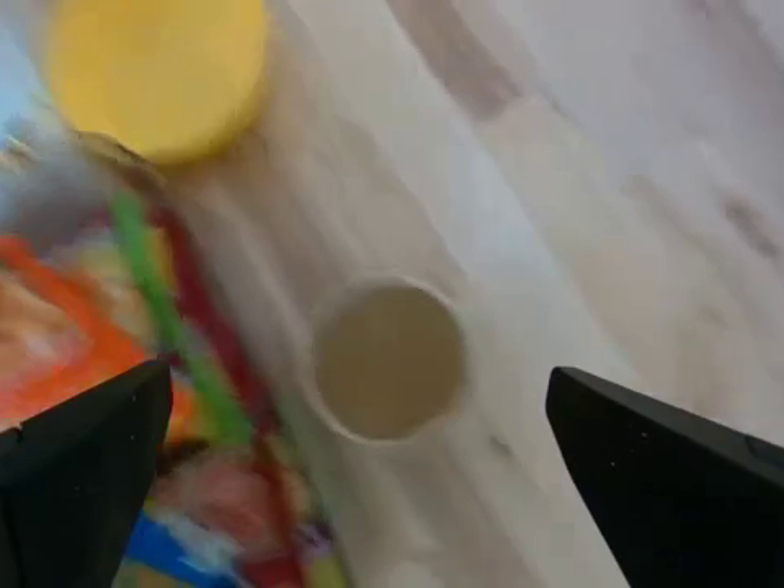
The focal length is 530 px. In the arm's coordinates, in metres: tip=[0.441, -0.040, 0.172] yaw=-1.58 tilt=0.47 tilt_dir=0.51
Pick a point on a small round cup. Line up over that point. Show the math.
Small round cup: at (389, 360)
Going straight down, the gripper lands at: (398, 361)
Offset right in the picture ≈ -0.003 m
Offset up in the picture ≈ 0.000 m
Picture right, in the arm's axes = (cos(yaw), sin(yaw)) = (cos(-1.58), sin(-1.58)) = (-0.009, -1.000)
Picture up, in the arm's axes = (-sin(yaw), cos(yaw)) = (1.000, -0.009)
Move = offset right * picture right + offset up * picture up = -0.003 * (-0.009, -1.000) + 0.000 * (1.000, -0.009) = (0.000, 0.003) m
New position = tip + move = (0.441, -0.040) + (0.000, 0.003) = (0.441, -0.037) m
Distance to move = sqrt(0.000^2 + 0.003^2) = 0.003 m
Lined up to begin with (within 0.02 m)? 0.003 < 0.02, so yes
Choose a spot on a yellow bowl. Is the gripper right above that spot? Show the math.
Yellow bowl: at (159, 66)
Going straight down, the gripper lands at: (398, 361)
Offset right in the picture ≈ -0.129 m
Offset up in the picture ≈ 0.147 m
Picture right, in the arm's axes = (cos(yaw), sin(yaw)) = (cos(-1.58), sin(-1.58)) = (-0.009, -1.000)
Picture up, in the arm's axes = (-sin(yaw), cos(yaw)) = (1.000, -0.009)
Move = offset right * picture right + offset up * picture up = -0.129 * (-0.009, -1.000) + 0.147 * (1.000, -0.009) = (0.148, 0.128) m
New position = tip + move = (0.441, -0.040) + (0.148, 0.128) = (0.589, 0.088) m
Distance to move = sqrt(0.148^2 + 0.128^2) = 0.196 m
Lined up (within 0.02 m)? 0.196 >= 0.02, so no
